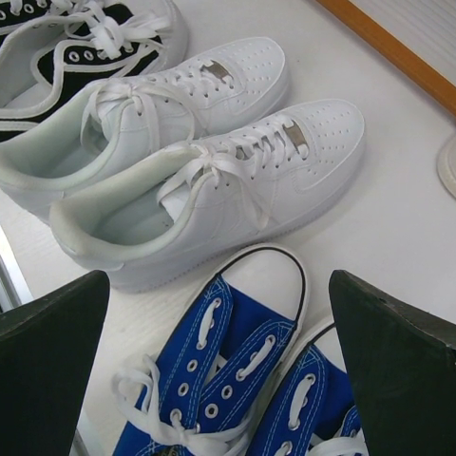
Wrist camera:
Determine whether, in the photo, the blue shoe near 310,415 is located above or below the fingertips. Below
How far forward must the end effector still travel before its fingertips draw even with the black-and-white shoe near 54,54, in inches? 9 inches
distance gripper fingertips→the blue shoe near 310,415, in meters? 0.16 meters
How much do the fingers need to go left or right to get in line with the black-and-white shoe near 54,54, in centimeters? Left 14 centimeters
